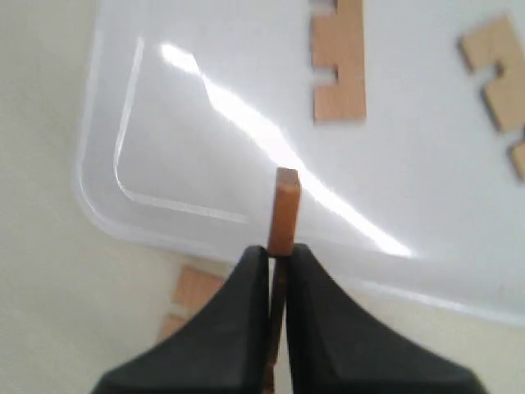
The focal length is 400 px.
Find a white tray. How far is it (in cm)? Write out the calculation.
Location: (181, 164)
Endpoints: (75, 162), (509, 162)
Span in the image = 509 - 75 = 434 px
Actual span ≈ 22.2 cm
Depth = focal length · actual span / span in the image = 400 · 22.2 / 434 = 20.5 cm
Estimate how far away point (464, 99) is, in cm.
20.9
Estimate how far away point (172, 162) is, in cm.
20.8
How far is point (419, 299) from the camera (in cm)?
21.0
